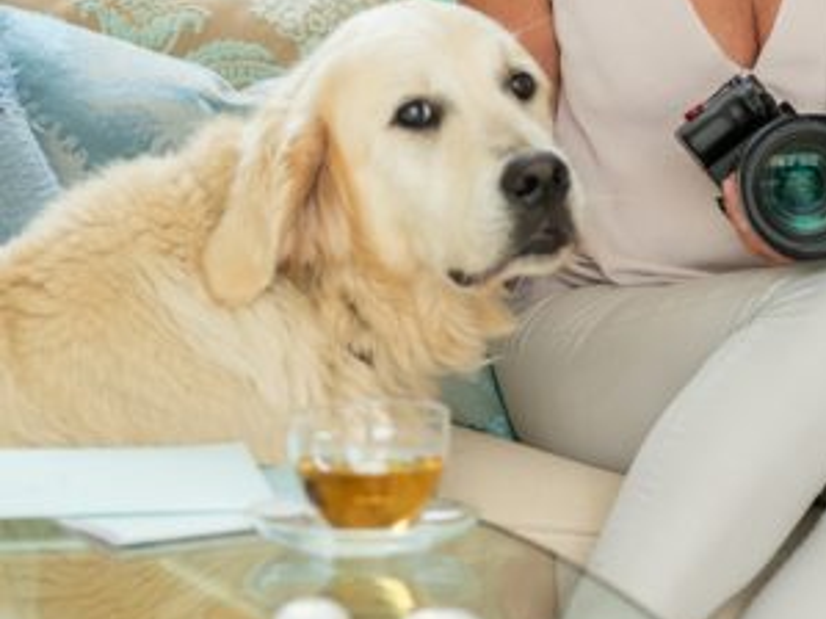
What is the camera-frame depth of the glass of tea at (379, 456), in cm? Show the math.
Edges: (290, 453), (448, 453)
Actual span across the line of sight ≈ 8.1 cm
Span in the image = 448 - 290 = 158 px
Focal length ≈ 3180 px
Distance = focal length * actual span / span in the image = 3180 * 8.1 / 158 = 163.0 cm
